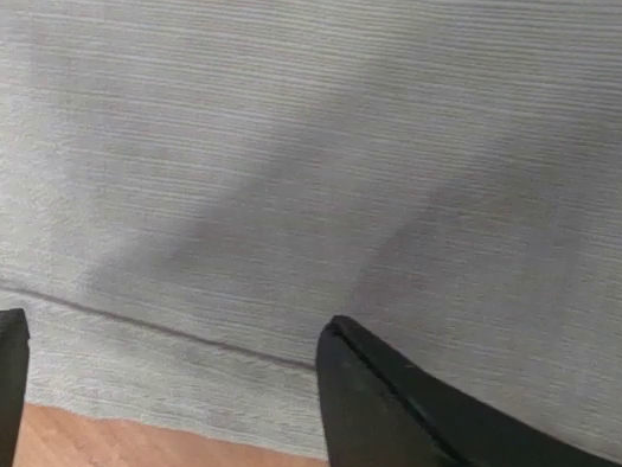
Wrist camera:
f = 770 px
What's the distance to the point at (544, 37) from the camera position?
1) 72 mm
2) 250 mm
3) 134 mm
3) 134 mm
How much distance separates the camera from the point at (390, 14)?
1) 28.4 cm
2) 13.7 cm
2) 13.7 cm
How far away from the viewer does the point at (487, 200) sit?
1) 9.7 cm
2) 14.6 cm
2) 14.6 cm
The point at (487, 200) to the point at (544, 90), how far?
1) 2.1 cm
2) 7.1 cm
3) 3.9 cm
1) 2.1 cm
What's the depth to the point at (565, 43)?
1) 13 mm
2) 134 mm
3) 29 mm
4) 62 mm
2) 134 mm
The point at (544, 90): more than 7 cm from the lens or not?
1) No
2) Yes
2) Yes
